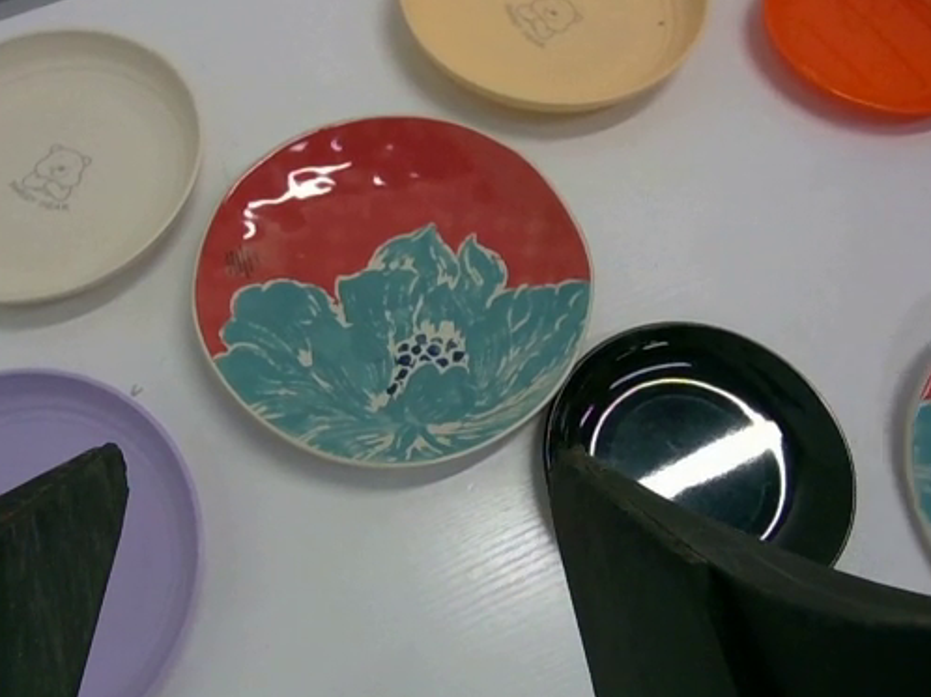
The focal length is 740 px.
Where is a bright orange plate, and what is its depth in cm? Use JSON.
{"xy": [860, 8], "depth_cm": 48.2}
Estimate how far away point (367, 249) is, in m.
0.421
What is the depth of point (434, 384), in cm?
38.8
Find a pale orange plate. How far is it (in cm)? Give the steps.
Pixel: (544, 17)
Opposite edges: (406, 18), (703, 18)
Size in pixels = 703 - 406 = 297 px
Actual size: about 19.2 cm
Depth = focal length * actual size / size in pixels = 740 * 19.2 / 297 = 47.8 cm
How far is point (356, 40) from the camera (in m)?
0.492
